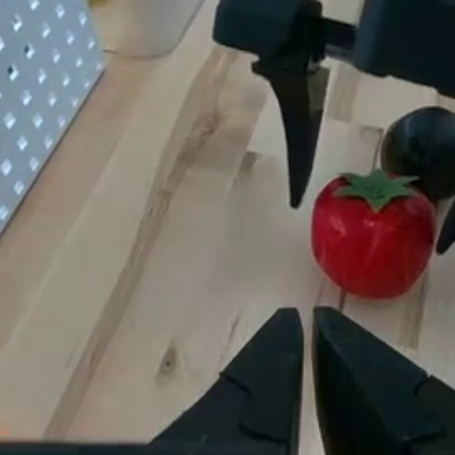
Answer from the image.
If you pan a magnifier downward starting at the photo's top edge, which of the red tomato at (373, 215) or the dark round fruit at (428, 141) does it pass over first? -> the dark round fruit
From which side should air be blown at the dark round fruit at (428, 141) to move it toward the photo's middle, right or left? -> right
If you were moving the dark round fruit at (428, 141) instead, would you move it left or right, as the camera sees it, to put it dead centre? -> left
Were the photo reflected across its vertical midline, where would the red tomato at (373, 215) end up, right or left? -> left
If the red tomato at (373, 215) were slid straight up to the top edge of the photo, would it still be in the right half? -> yes
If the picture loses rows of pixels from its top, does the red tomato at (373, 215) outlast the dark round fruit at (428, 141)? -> yes
